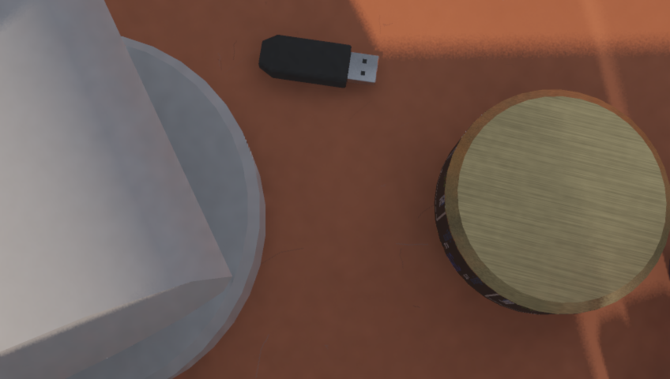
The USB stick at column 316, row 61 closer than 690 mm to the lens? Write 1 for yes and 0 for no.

1

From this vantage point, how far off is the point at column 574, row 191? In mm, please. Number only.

266

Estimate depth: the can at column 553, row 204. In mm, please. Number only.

265

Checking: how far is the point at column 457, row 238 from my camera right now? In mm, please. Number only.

266

